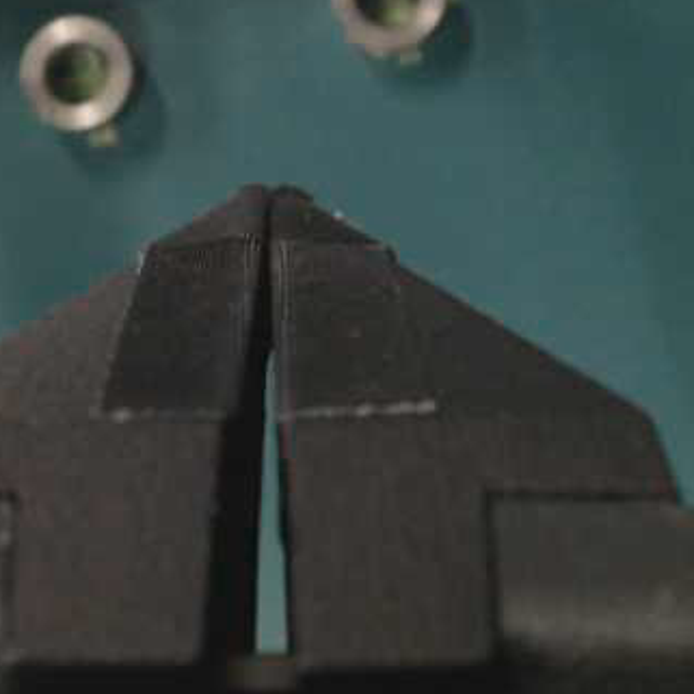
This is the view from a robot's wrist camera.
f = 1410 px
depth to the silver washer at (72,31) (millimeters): 312
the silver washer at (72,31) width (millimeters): 25
